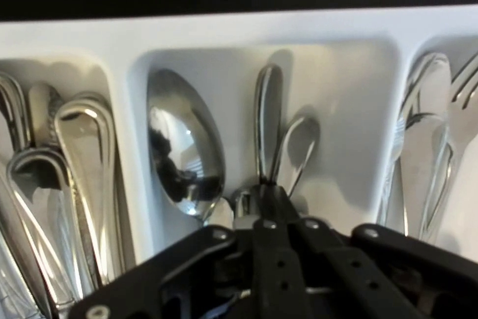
the spoon at column 185, row 145 longest dimension:
2.7 inches
width of the spoon at column 185, row 145:
1.2 inches
